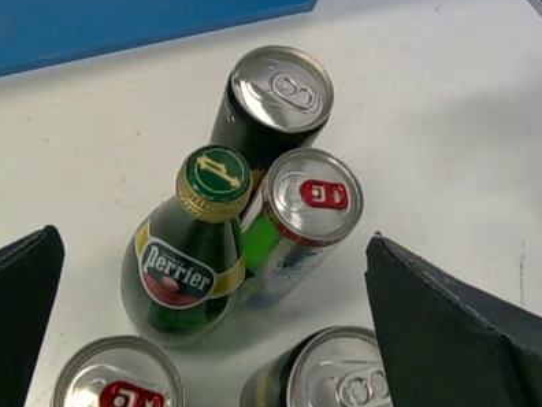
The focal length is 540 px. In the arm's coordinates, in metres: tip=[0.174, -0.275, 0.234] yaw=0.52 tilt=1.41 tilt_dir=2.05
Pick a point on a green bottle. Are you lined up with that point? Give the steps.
Green bottle: pixel (182, 274)
Where the gripper would land if lowered vertically: (139, 381)
Gap right in the picture ≈ 0.005 m
Gap up in the picture ≈ 0.026 m
Picture right, in the arm's axes = (cos(yaw), sin(yaw)) = (cos(0.52), sin(0.52)) = (0.868, 0.497)
Picture up, in the arm's axes = (-sin(yaw), cos(yaw)) = (-0.497, 0.868)
Move = gap right × picture right + gap up × picture up = 0.005 × (0.868, 0.497) + 0.026 × (-0.497, 0.868) = (-0.009, 0.025) m
Goal = tip + move = (0.174, -0.275) + (-0.009, 0.025) = (0.165, -0.250) m
Length of the move = √((-0.009)² + 0.025²) = 0.027 m
Lined up (within 0.02 m)? 0.027 ≥ 0.02, so no
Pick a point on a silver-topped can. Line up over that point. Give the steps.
Silver-topped can: pixel (118, 395)
Where the gripper would land if lowered vertically: (139, 381)
Gap right in the picture ≈ -0.017 m
Gap up in the picture ≈ -0.027 m
Picture right, in the arm's axes = (cos(yaw), sin(yaw)) = (cos(0.52), sin(0.52)) = (0.868, 0.497)
Picture up, in the arm's axes = (-sin(yaw), cos(yaw)) = (-0.497, 0.868)
Move = gap right × picture right + gap up × picture up = -0.017 × (0.868, 0.497) + (-0.027) × (-0.497, 0.868) = (-0.001, -0.032) m
Goal = tip + move = (0.174, -0.275) + (-0.001, -0.032) = (0.173, -0.307) m
Length of the move = √((-0.001)² + (-0.032)²) = 0.032 m
Lined up before moving (within 0.02 m)? 0.032 ≥ 0.02, so no
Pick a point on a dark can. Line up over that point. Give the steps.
Dark can: pixel (319, 406)
Where the gripper would land if lowered vertically: (139, 381)
Gap right in the picture ≈ 0.059 m
Gap up in the picture ≈ -0.030 m
Picture right, in the arm's axes = (cos(yaw), sin(yaw)) = (cos(0.52), sin(0.52)) = (0.868, 0.497)
Picture up, in the arm's axes = (-sin(yaw), cos(yaw)) = (-0.497, 0.868)
Move = gap right × picture right + gap up × picture up = 0.059 × (0.868, 0.497) + (-0.030) × (-0.497, 0.868) = (0.066, 0.003) m
Goal = tip + move = (0.174, -0.275) + (0.066, 0.003) = (0.240, -0.272) m
Length of the move = √(0.066² + 0.003²) = 0.066 m
Lined up before moving (within 0.02 m)? 0.066 ≥ 0.02, so no
